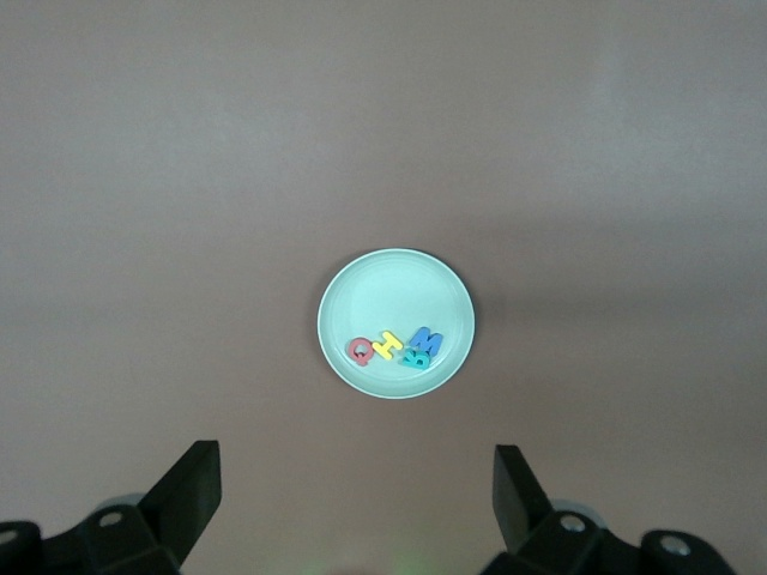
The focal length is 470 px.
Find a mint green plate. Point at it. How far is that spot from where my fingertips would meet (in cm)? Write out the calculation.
Where the fingertips would meet: pixel (358, 468), depth ~ 16.4 cm
Mint green plate: pixel (398, 292), depth ~ 60.5 cm
Ahead = object depth - fingertip depth = 60.5 - 16.4 = 44.1 cm
Right of the fingertips ~ 2.5 cm
Down from the fingertips ~ -6.2 cm
Straight-line distance = sqrt(ahead**2 + right**2 + down**2) = sqrt(44.1**2 + 2.5**2 + (-6.2)**2) = 44.6 cm
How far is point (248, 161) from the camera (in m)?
0.567
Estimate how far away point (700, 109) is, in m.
0.563
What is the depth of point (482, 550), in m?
0.702
